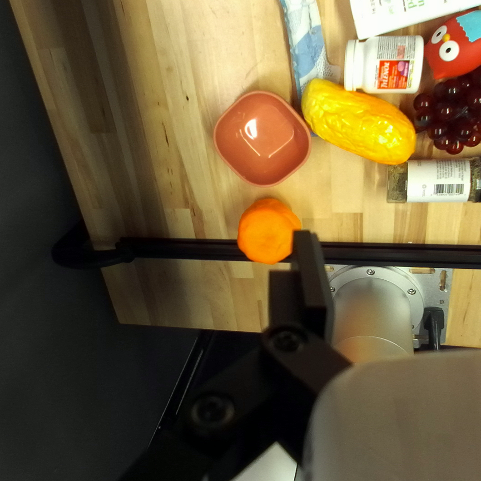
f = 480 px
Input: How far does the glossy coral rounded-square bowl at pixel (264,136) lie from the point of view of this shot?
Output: It's about 51.8 centimetres away.
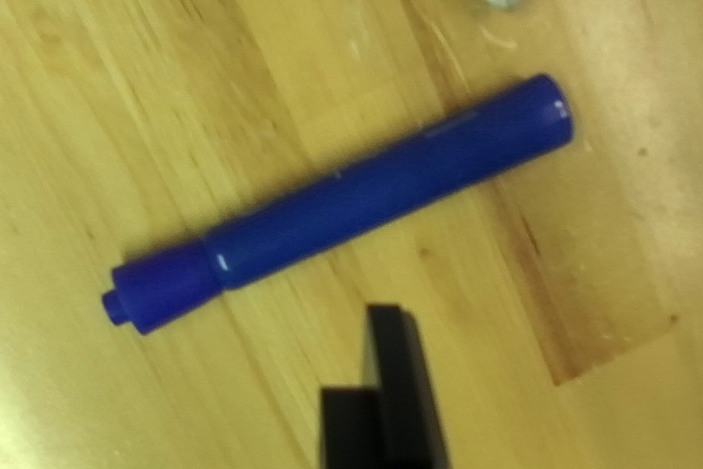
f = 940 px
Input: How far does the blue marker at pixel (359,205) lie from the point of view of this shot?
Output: It's about 22.3 centimetres away.
